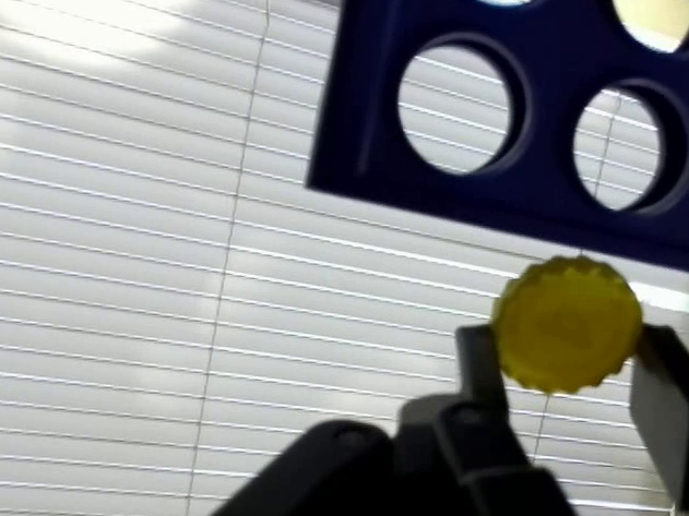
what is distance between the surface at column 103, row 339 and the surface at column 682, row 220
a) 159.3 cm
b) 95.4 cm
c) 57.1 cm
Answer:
c
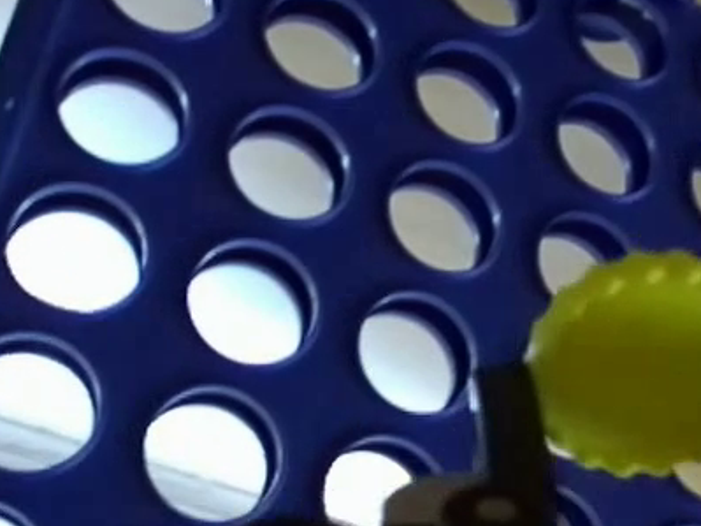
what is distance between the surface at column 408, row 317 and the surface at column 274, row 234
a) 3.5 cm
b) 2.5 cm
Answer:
a
